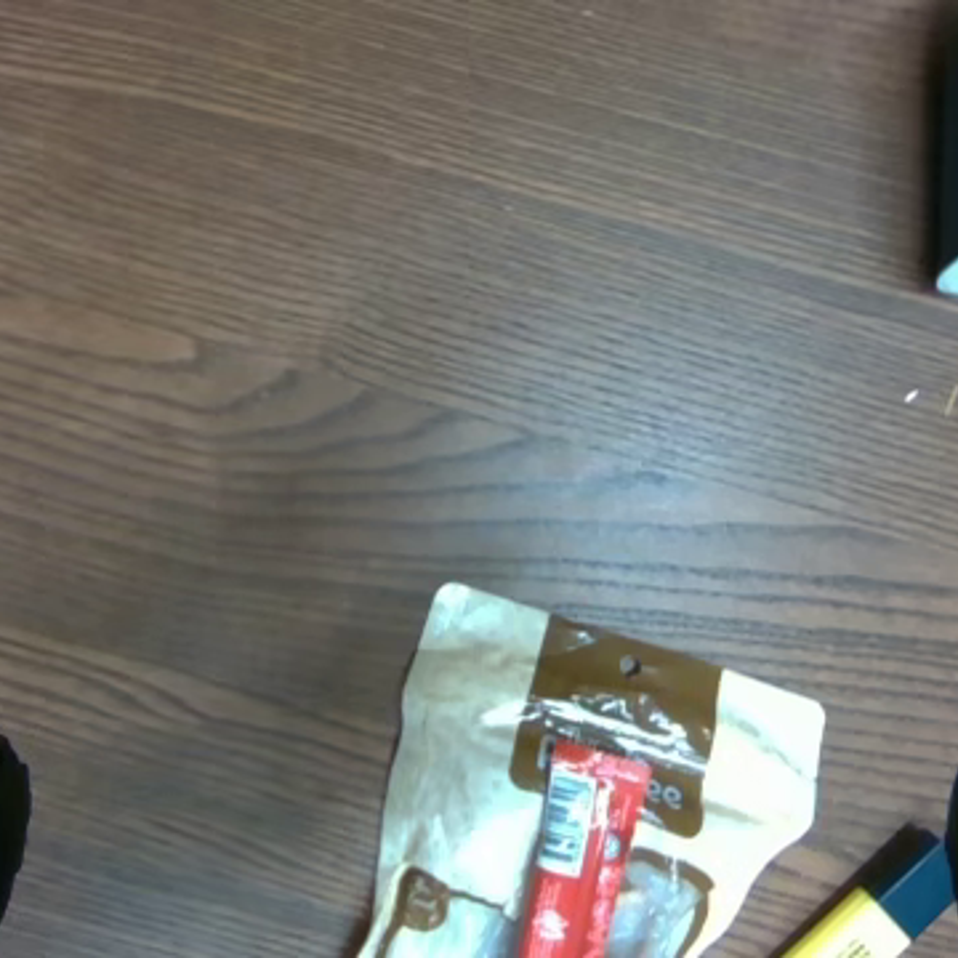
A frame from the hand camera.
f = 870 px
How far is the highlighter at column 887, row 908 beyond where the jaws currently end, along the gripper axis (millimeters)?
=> 142mm.
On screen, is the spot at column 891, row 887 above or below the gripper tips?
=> Below.
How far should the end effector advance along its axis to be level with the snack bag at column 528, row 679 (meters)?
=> 0.183m.
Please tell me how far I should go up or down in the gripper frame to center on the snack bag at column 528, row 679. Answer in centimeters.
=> Down: 13.3cm.
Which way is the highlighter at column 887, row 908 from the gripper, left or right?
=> Right.
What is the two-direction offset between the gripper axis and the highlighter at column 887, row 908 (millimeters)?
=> Right: 151mm, then down: 206mm.
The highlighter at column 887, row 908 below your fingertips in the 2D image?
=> Yes.
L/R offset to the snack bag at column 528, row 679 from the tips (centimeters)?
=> Right: 1.9cm.
